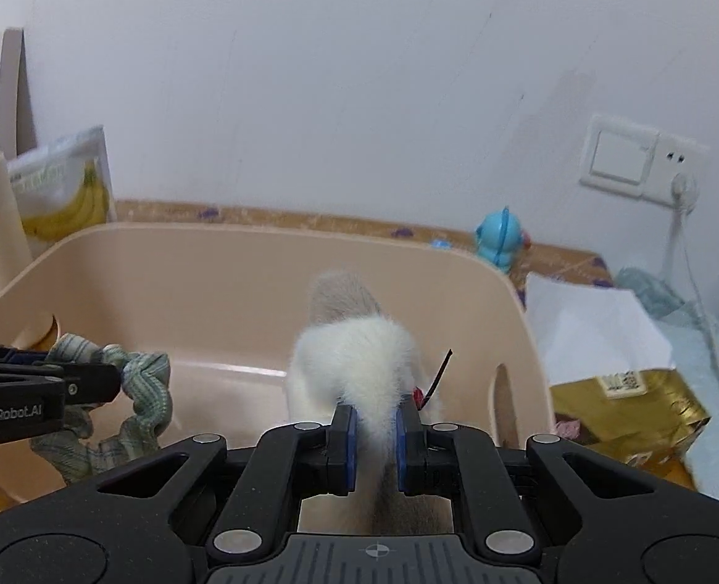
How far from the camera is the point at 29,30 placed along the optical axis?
467 mm

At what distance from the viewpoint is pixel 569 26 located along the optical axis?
0.400 meters

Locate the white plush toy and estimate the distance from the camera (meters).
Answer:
(350, 361), 0.132 meters

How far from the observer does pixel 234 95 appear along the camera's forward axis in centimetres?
50.7

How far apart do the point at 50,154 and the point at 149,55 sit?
21.1 cm

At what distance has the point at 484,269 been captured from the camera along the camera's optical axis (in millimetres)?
264

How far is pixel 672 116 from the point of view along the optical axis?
0.425 meters

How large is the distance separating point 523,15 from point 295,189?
0.344m

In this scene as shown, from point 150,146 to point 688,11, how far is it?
696 millimetres

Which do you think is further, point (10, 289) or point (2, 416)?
point (10, 289)

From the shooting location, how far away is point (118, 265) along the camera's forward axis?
0.994ft

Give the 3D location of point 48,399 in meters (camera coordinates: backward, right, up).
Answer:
(-0.142, -0.118, -0.040)

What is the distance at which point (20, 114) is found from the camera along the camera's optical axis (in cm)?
54.4

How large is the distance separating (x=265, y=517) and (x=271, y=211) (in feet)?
1.800

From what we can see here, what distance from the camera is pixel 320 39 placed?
457 millimetres

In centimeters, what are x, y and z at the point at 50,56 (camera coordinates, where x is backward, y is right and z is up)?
(-49.2, -45.0, 34.2)

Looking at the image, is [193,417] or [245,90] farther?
[245,90]

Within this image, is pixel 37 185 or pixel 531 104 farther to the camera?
pixel 531 104
